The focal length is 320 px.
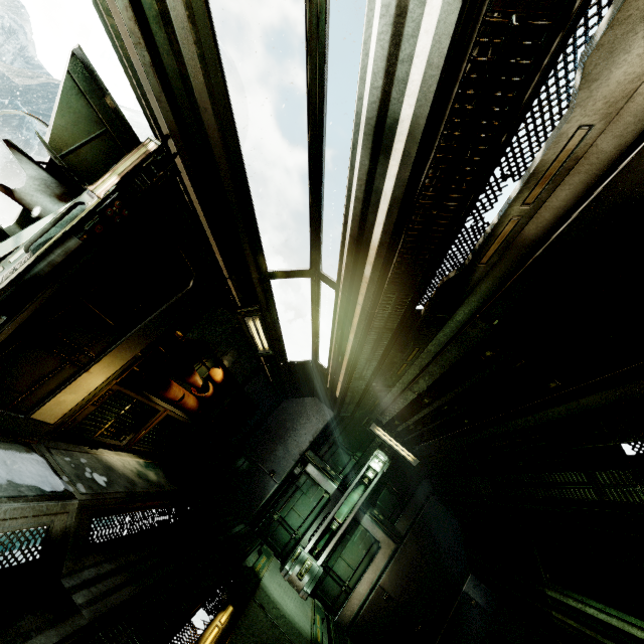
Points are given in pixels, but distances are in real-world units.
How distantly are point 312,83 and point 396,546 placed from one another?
34.8ft

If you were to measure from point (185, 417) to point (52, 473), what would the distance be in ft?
9.69

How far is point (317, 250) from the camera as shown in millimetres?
4004

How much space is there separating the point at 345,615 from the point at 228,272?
9323 mm

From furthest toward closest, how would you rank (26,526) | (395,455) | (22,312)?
(395,455) → (26,526) → (22,312)

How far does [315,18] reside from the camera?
202 cm

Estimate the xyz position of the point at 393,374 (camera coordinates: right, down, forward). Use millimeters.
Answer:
(1449, 1064, 6484)

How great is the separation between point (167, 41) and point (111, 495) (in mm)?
4411

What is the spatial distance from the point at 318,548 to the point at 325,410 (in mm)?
3750

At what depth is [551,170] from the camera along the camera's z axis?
2254mm

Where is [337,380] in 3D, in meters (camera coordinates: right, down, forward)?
(0.37, 1.39, 7.58)

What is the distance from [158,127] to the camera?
8.32ft

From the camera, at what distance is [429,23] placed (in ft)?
5.45

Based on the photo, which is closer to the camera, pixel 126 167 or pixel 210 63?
pixel 210 63

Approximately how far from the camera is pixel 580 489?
410 cm

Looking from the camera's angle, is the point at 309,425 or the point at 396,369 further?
the point at 309,425

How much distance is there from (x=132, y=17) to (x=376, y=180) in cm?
186

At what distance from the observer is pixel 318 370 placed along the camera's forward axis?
320 inches

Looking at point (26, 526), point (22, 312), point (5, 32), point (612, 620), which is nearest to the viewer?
point (22, 312)

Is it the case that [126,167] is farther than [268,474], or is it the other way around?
[268,474]

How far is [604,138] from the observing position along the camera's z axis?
79.5 inches

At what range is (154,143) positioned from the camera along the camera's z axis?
8.17ft

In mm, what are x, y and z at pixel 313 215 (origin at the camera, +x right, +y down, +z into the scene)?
(-93, -1156, 3508)
